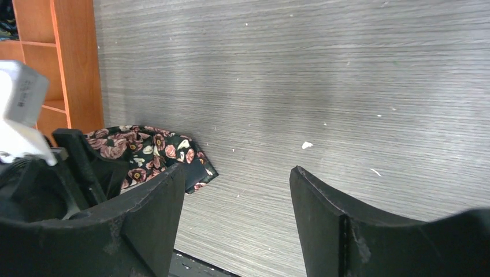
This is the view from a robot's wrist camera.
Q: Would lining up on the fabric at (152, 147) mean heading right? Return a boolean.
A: False
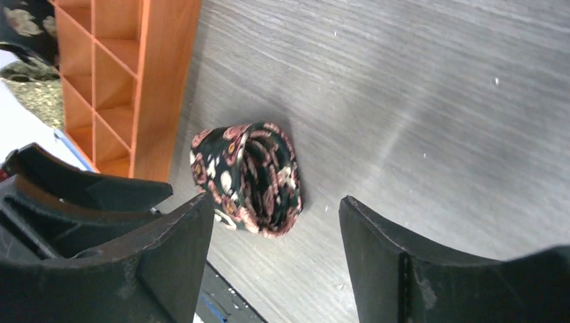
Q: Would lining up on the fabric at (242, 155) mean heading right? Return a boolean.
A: False
